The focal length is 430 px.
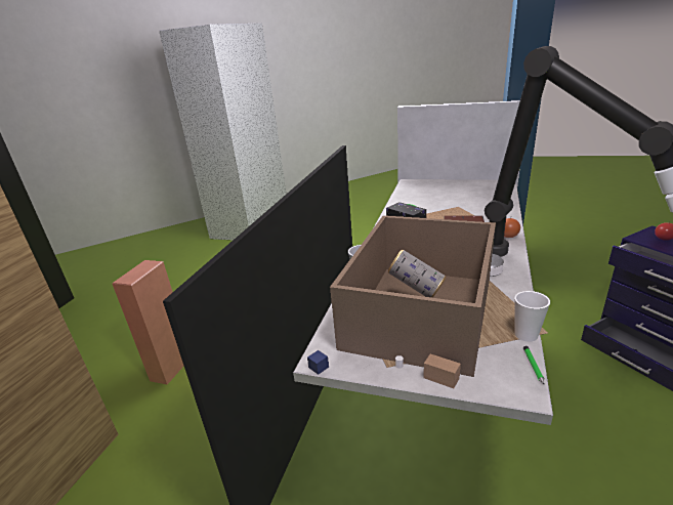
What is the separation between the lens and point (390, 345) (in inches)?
35.60

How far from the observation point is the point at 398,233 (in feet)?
3.99

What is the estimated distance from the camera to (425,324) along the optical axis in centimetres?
84.7

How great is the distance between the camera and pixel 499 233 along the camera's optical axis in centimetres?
127.7

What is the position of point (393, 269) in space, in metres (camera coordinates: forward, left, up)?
(1.004, -0.135, -0.042)

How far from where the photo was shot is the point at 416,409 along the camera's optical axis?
1.83m

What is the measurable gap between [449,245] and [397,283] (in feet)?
0.57

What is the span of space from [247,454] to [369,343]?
0.67 meters

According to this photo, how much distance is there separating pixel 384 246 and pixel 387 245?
0.02 metres

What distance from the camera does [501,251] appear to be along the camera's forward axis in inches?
50.66

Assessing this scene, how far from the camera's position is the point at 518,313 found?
3.037 ft

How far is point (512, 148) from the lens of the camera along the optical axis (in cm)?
115.6

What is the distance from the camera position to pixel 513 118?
1805mm

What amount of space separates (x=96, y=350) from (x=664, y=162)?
2.63 m

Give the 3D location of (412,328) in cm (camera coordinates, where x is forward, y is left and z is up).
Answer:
(86.3, -15.4, -15.4)

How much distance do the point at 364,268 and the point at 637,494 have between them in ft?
4.19

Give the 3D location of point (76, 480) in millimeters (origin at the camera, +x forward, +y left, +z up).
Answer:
(1618, 1021, -897)

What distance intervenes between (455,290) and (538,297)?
0.785ft
